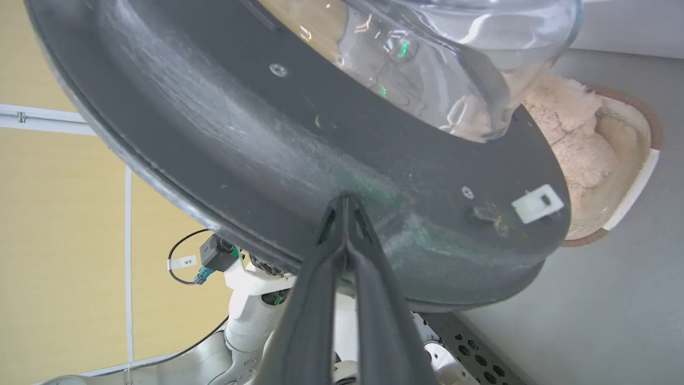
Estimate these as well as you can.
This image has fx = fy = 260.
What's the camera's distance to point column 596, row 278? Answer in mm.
Roughly 455 millimetres.

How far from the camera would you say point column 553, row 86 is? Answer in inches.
Roughly 14.3 inches.

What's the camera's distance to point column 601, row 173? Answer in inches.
Roughly 15.3 inches.

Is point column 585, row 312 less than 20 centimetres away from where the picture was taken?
No.

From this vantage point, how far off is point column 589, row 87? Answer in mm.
Roughly 354 millimetres.

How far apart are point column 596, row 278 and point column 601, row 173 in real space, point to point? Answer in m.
Roughly 0.207 metres.

